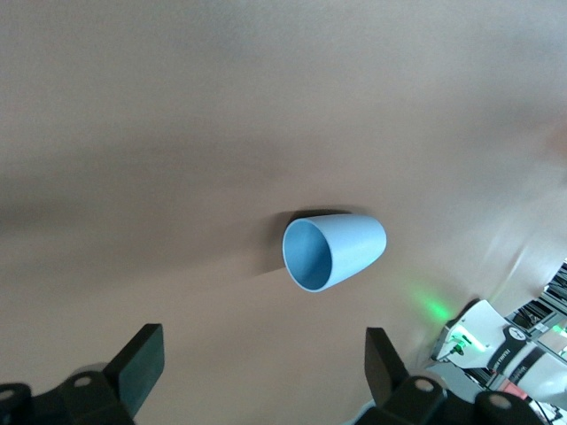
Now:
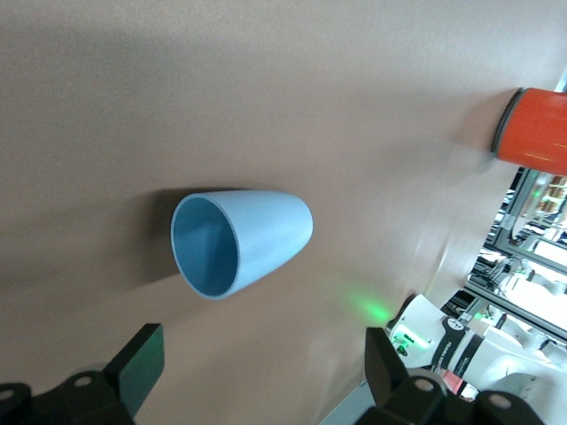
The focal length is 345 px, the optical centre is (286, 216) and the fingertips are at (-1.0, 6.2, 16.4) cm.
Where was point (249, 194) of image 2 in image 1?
[340, 218]
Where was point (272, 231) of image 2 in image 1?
[356, 247]
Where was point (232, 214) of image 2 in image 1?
[328, 234]
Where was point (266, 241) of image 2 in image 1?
[351, 253]
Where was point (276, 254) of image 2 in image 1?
[358, 263]
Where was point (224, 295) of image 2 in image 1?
[319, 289]
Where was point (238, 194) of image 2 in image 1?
[333, 218]
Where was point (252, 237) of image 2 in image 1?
[342, 251]
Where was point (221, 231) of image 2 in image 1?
[319, 244]
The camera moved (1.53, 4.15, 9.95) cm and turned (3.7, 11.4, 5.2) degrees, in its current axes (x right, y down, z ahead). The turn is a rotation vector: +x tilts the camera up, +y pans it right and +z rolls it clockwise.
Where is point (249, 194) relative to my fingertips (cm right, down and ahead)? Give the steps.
Same point in image 1: (340, 218)
Lens distortion: small
Corrected for the turn = (340, 218) rotated by (-3.7, -11.4, -5.2) degrees = (272, 238)
Parallax in y = 238 - 194 = 44 px
Pixels from centre = 238 - 216 = 22 px
Depth = (focal length * move down - pixels from centre * move ahead) / parallax = (345 * 4.15 - 22 * 9.95) / 44 = (1431.75 - 218.9) / 44 = 1212.85 / 44 = 27.6 cm
Right of the camera = (x - centre x) * depth / focal length = (249 - 286) * 27.6 / 345 = -3.0 cm
Down from the camera = (y - centre y) * depth / focal length = (194 - 216) * 27.6 / 345 = -1.8 cm
Offset = (right, down, depth) - fingertips = (-3.0, -1.8, 27.6) - (-1.0, 6.2, 16.4) = (-2.0, -8.0, 11.2) cm
Between the fingers? no
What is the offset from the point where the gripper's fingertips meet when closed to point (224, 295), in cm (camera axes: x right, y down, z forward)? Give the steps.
Same point in image 1: (319, 289)
Lens distortion: small
Corrected for the turn = (319, 289) rotated by (-3.7, -11.4, -5.2) degrees = (258, 312)
Parallax in x = 258 - 224 = 34 px
Pixels from centre = 258 - 286 = -28 px
Depth = (focal length * move right - pixels from centre * move ahead) / parallax = (345 * 1.53 - (-28) * 9.95) / 34 = (527.85 - (-278.6)) / 34 = 806.45 / 34 = 23.7 cm
Right of the camera = (x - centre x) * depth / focal length = (224 - 286) * 23.7 / 345 = -4.3 cm
Down from the camera = (y - centre y) * depth / focal length = (295 - 216) * 23.7 / 345 = 5.4 cm
Offset = (right, down, depth) - fingertips = (-4.3, 5.4, 23.7) - (-1.0, 6.2, 16.4) = (-3.3, -0.8, 7.3) cm
Between the fingers? no
